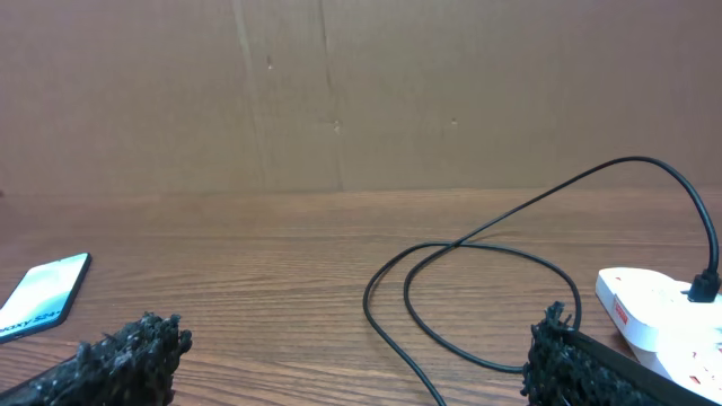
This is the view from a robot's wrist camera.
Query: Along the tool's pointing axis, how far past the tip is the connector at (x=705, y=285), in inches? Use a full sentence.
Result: The along-axis distance from the fingertips to the connector at (x=705, y=285) works out to 5.4 inches.
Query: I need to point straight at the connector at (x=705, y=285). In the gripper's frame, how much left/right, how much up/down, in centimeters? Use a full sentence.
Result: In the end effector's frame, pointing the fingers straight at the connector at (x=705, y=285) calls for a shift of 24.5 centimeters right and 8.9 centimeters down.
